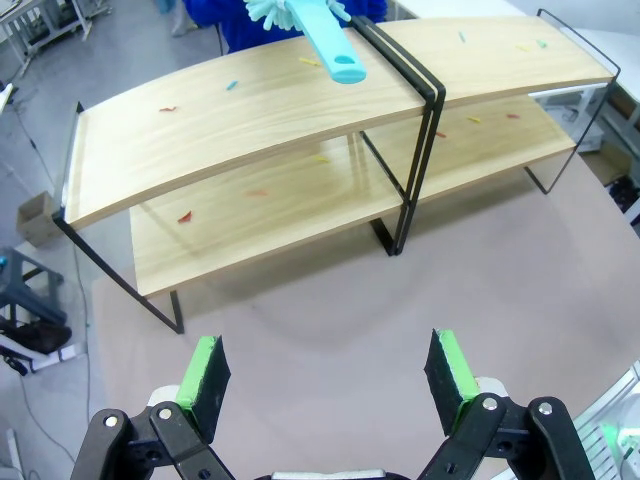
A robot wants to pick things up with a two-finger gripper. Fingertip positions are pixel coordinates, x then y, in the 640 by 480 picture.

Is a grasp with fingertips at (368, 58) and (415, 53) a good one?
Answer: Yes

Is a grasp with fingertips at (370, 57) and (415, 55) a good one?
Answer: Yes

